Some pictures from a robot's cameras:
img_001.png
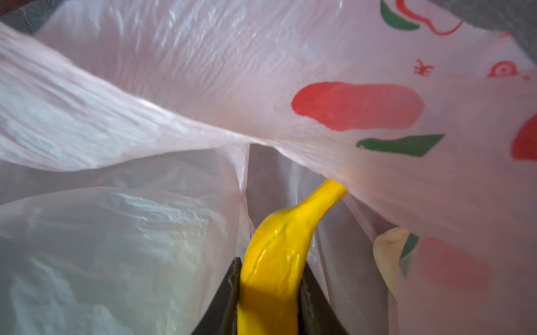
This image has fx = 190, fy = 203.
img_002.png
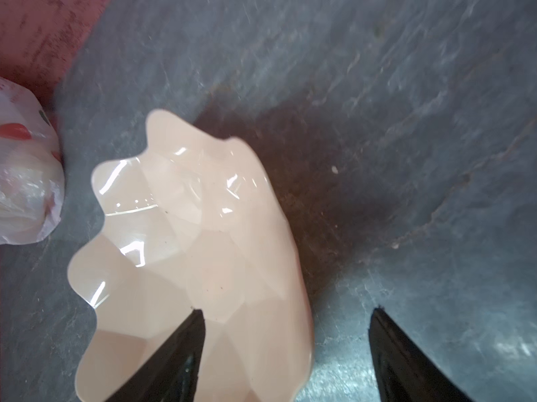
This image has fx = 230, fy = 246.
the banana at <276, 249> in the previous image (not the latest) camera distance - 3 inches
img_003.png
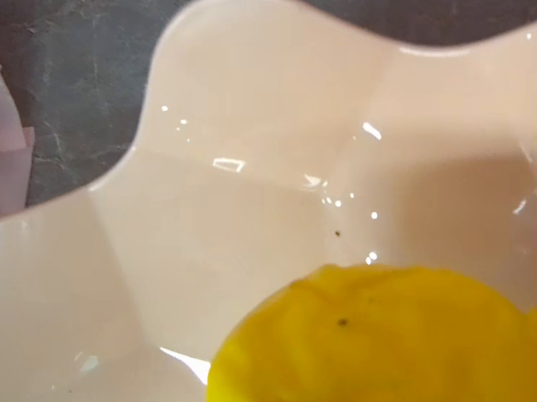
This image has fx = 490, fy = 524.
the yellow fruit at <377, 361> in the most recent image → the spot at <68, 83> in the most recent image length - 8 inches
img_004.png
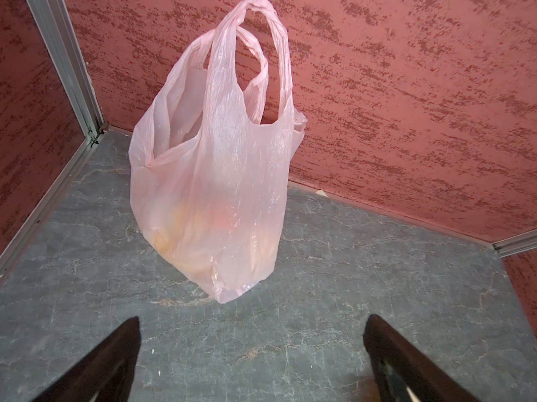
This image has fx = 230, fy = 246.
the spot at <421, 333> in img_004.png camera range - 20 inches
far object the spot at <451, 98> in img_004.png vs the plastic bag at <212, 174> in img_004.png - The spot at <451, 98> in img_004.png
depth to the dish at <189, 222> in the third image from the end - 9 inches
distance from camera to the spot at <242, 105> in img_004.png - 9 inches
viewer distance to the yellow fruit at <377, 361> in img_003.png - 3 inches
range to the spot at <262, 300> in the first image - 3 inches
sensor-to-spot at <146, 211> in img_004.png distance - 13 inches
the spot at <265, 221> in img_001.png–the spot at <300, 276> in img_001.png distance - 1 inch
